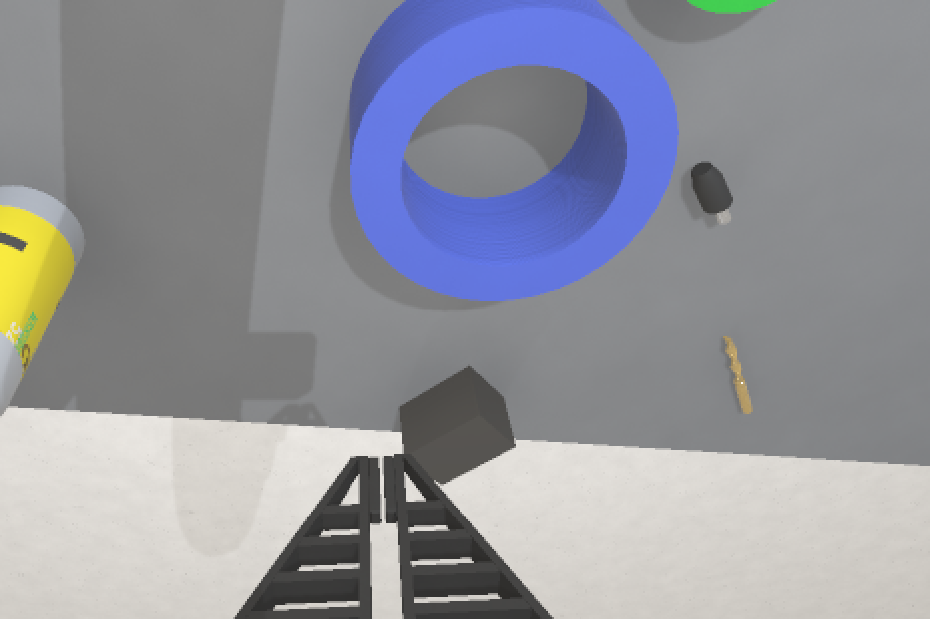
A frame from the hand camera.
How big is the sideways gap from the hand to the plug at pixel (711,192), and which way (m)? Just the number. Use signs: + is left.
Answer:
-0.140
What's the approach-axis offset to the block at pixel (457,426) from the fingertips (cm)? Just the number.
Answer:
14.1
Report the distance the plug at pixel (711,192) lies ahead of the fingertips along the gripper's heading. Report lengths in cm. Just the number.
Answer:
15.4
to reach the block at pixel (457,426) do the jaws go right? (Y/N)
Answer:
Y
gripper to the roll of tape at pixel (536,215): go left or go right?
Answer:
right
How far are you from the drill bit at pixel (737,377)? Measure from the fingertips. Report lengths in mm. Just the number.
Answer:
290
